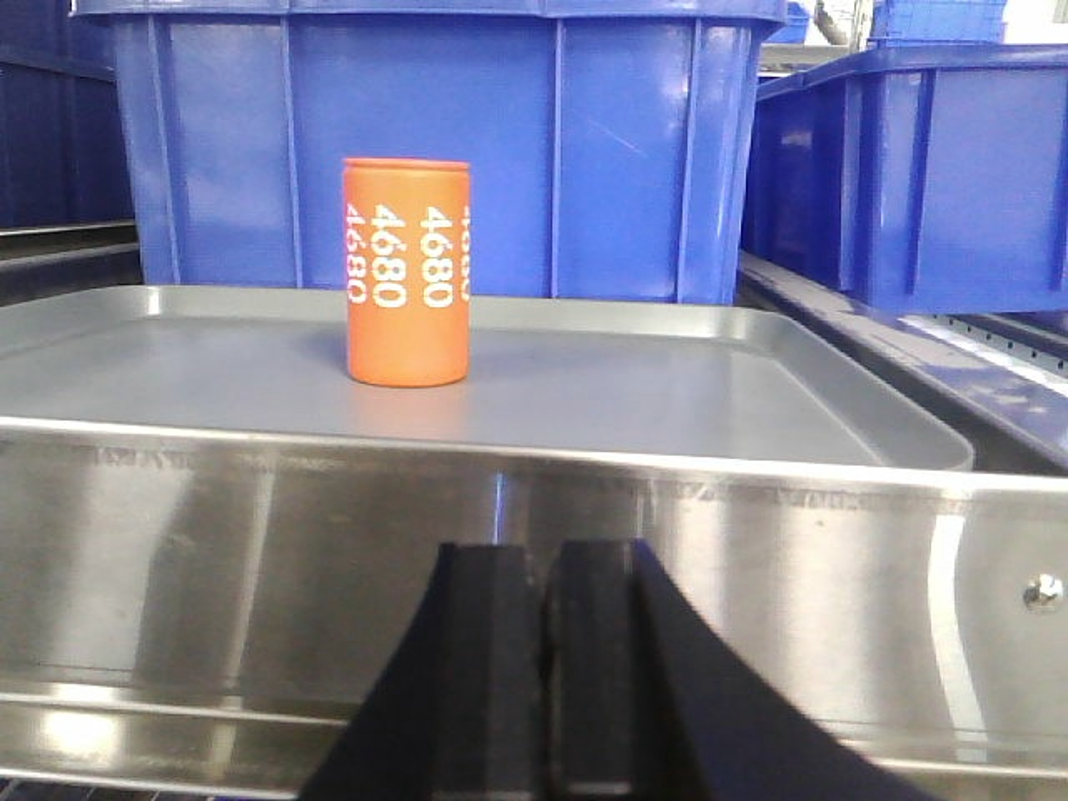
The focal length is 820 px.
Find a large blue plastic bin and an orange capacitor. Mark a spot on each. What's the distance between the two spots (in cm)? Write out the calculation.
Large blue plastic bin: at (598, 115), depth ≈ 41.7 cm
Orange capacitor: at (406, 204), depth ≈ 28.3 cm
Difference in the image plane ≈ 10.5 cm
Depth difference = 41.7 - 28.3 = 13.4 cm
Straight-line distance = √(difference in the image plane² + depth difference²) = √(10.5² + 13.4²) = 17.0 cm
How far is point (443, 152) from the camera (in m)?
0.427
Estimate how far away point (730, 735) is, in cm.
7.0
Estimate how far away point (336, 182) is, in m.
0.433
